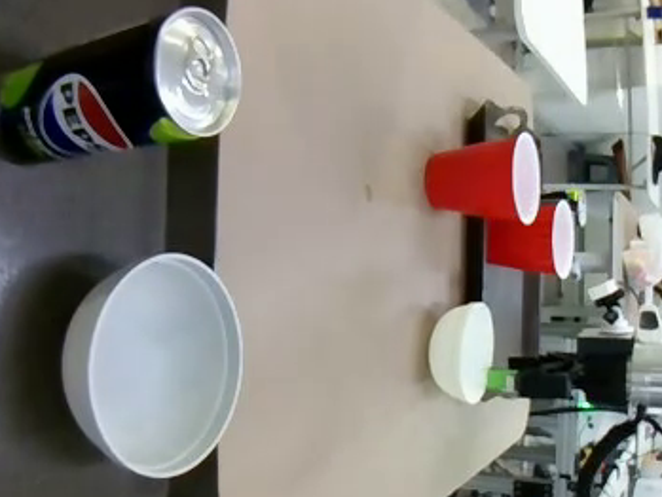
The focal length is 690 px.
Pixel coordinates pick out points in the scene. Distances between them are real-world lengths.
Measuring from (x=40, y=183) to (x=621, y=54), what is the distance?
407.3 cm

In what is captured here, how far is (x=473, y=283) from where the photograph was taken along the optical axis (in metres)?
0.84

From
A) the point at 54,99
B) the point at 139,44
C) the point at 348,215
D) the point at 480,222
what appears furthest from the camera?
the point at 480,222

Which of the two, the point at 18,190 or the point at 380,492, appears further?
the point at 380,492

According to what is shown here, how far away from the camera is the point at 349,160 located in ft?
1.99

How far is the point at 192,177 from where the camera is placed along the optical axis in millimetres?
410

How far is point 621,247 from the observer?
7.422 ft

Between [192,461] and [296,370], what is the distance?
0.607ft

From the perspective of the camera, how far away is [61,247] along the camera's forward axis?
34.1 centimetres

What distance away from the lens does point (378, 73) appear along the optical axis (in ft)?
2.12

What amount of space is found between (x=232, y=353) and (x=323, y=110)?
0.26m

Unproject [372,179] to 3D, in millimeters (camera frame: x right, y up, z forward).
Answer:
(38, 65, 643)

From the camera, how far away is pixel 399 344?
690 mm

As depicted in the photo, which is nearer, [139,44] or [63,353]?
[139,44]

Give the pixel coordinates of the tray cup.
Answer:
[533, 238]

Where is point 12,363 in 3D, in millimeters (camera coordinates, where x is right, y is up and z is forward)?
(-158, -52, 312)

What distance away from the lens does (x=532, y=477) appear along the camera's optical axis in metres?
2.85

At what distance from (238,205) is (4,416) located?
0.730 ft
